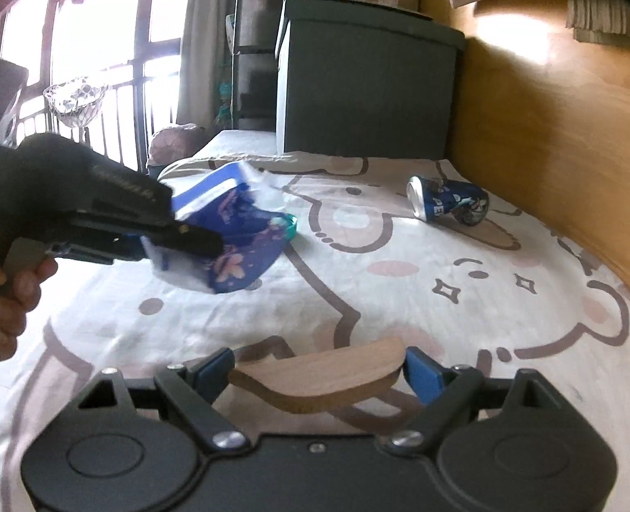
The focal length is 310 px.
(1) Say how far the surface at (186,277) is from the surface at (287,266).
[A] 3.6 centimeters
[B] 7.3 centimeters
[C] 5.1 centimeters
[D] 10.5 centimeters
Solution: D
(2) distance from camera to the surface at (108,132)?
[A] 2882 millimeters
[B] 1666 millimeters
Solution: B
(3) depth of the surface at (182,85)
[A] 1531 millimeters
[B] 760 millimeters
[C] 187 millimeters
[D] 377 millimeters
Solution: A
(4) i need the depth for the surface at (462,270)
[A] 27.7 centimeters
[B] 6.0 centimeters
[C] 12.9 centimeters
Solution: A
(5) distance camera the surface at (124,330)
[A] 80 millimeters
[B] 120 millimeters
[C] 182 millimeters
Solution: C
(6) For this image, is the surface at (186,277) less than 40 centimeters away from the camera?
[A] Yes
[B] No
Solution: A
